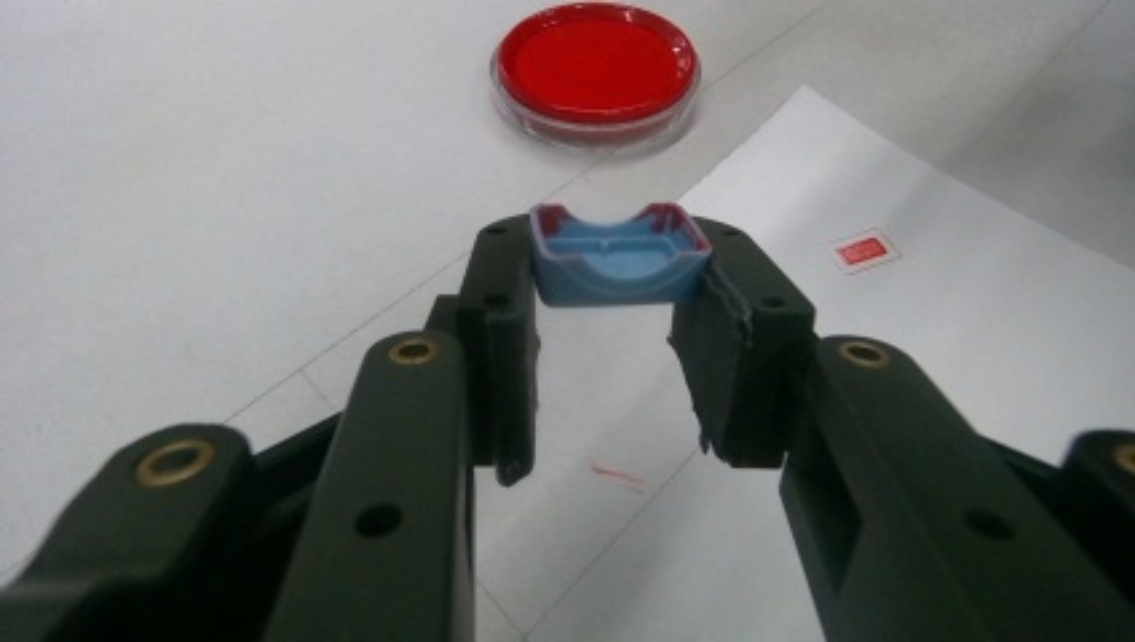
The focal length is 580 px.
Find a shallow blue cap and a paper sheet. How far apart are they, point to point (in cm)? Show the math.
Shallow blue cap: at (617, 255), depth ≈ 8.0 cm
Paper sheet: at (935, 333), depth ≈ 16.8 cm
Offset in the image plane ≈ 10.1 cm
Depth offset = 16.8 - 8.0 = 8.8 cm
Straight-line distance = √(offset in the image plane² + depth offset²) = √(10.1² + 8.8²) = 13.4 cm
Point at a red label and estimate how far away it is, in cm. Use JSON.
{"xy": [860, 250], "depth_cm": 18.5}
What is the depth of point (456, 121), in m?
0.222
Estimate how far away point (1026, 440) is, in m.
0.150
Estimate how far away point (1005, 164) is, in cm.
20.9
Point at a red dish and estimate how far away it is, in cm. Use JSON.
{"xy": [598, 68], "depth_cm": 22.0}
